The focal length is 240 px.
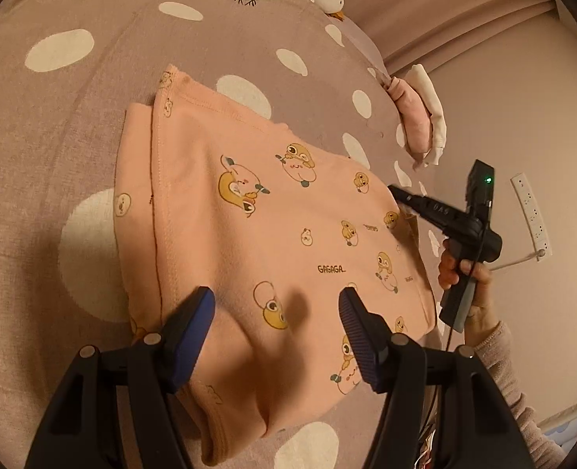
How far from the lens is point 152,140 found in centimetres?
12.9

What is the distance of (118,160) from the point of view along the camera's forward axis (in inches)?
4.67

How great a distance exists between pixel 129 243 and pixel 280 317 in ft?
0.311

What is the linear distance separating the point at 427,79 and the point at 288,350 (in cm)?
70.3

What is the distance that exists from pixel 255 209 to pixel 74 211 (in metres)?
0.118

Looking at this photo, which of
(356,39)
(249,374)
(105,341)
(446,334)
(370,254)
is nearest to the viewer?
(105,341)

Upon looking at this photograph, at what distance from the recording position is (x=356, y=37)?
65.5 cm

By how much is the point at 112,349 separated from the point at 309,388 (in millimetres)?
114

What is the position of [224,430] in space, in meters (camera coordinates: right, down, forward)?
(-0.031, 0.100, 0.089)

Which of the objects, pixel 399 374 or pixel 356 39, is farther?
pixel 356 39

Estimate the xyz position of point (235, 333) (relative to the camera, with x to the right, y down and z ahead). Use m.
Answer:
(-0.028, 0.054, 0.121)

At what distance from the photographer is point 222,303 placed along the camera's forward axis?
12.4 cm

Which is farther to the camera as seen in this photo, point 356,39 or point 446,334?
point 356,39

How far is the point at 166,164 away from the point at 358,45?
843mm

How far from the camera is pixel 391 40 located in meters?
0.912

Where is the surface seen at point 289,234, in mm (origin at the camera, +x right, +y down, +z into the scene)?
(1, 0, 176)

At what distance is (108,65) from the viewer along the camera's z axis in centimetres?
12.3

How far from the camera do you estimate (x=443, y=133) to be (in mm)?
518

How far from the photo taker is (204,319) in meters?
0.099

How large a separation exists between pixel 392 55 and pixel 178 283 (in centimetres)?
156.9

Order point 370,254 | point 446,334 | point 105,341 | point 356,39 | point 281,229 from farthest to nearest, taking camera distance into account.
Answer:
point 356,39, point 446,334, point 370,254, point 281,229, point 105,341

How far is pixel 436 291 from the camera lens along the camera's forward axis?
17.25 inches

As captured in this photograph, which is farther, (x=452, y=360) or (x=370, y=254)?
(x=370, y=254)
